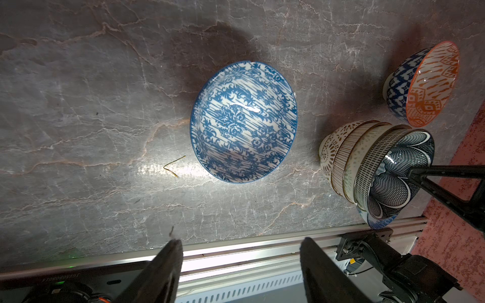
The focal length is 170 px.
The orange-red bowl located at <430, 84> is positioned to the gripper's right.
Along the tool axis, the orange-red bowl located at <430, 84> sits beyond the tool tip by 25.3 centimeters.
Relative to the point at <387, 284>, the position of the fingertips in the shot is higher.
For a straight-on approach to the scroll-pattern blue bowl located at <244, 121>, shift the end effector 0.5 centimeters right and 1.9 centimeters up.
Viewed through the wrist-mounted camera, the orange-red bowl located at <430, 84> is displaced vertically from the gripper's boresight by 5.0 centimeters up.
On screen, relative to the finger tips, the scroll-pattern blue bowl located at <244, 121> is higher.
